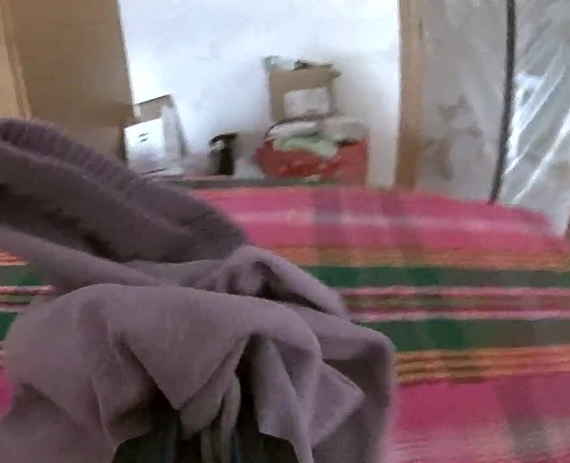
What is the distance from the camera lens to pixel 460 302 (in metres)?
0.303

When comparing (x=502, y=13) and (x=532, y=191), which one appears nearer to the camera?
(x=502, y=13)

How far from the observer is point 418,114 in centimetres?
129.9

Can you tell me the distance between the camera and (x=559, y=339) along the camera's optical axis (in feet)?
0.865

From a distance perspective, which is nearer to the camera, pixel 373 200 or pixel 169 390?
pixel 169 390

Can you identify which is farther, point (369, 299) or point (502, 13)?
point (502, 13)

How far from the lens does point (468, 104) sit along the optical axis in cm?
149.9

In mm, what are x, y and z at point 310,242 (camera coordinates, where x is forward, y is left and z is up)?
(383, -24, -10)

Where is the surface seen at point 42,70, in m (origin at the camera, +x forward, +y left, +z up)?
(0.944, 0.636, 0.479)

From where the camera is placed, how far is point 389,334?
10.67 inches

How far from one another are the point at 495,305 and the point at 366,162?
986 millimetres

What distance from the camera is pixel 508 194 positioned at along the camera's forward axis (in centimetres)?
162.5

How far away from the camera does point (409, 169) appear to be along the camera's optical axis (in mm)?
1389

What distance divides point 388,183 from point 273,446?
1.402m

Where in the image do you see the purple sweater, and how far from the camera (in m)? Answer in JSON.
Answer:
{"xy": [144, 318], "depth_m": 0.105}

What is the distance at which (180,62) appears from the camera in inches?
53.84

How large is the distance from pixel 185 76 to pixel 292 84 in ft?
1.380

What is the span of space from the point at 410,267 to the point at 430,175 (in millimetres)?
1441
